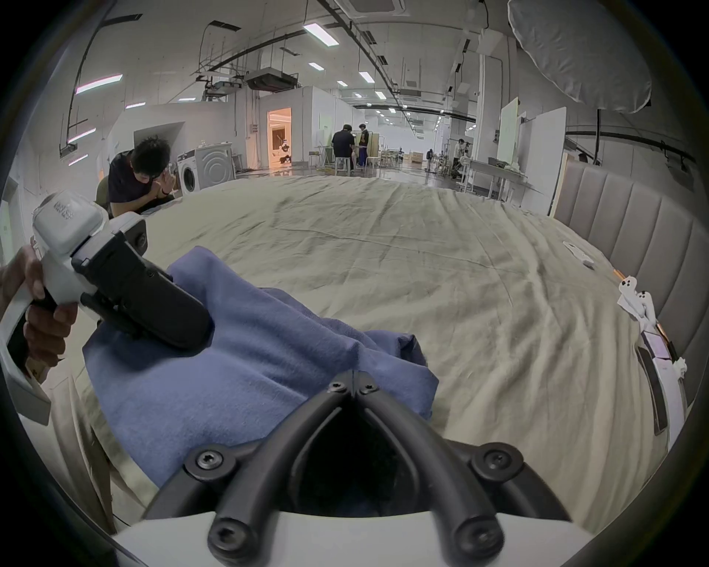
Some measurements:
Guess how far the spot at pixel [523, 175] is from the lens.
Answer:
221.5 centimetres
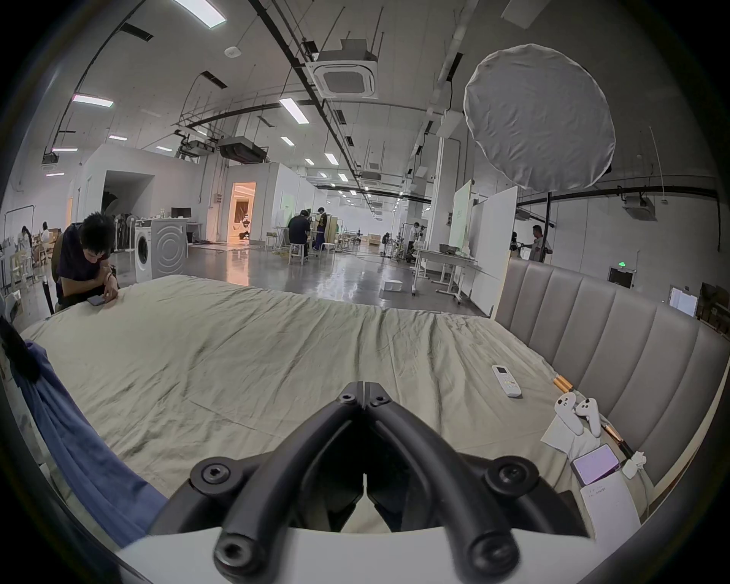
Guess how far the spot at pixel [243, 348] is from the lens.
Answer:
50.9 centimetres
